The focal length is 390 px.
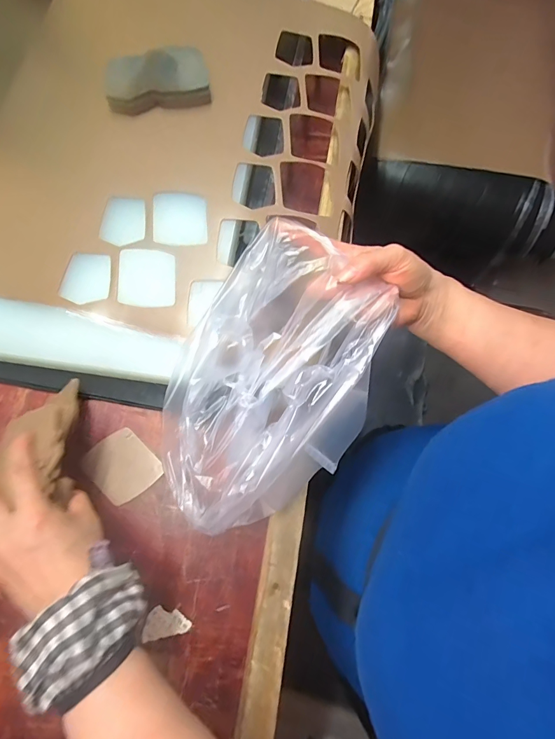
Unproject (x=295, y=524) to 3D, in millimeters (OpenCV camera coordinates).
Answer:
(18, 151, 377)

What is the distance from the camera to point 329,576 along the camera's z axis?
15.81 inches

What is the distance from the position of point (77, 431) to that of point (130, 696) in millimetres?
248

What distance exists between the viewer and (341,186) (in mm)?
488

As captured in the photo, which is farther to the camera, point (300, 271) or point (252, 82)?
point (252, 82)

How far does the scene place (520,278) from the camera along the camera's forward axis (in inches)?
52.18

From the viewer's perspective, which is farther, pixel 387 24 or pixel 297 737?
pixel 387 24

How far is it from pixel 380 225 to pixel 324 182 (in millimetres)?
775

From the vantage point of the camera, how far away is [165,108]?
470 mm

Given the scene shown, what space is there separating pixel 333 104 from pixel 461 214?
2.349ft

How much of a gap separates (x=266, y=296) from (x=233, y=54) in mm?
407

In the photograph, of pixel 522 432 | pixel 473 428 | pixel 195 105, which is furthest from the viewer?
pixel 195 105

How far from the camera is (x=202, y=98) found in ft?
1.55

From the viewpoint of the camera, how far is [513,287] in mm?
1354

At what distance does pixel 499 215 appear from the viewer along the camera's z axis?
1.08 m

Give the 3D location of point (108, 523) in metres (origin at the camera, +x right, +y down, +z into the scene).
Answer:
(-0.170, 0.154, 0.390)

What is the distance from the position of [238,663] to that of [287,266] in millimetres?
365

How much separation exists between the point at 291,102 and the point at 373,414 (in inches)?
39.73

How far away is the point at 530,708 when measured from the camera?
154mm

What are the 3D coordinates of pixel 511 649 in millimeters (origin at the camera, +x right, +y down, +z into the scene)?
(100, 120, 166)

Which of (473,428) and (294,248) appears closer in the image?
(473,428)

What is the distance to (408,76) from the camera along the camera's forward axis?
1.15m

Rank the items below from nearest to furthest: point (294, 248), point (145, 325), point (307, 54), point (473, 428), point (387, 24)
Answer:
1. point (473, 428)
2. point (294, 248)
3. point (145, 325)
4. point (307, 54)
5. point (387, 24)
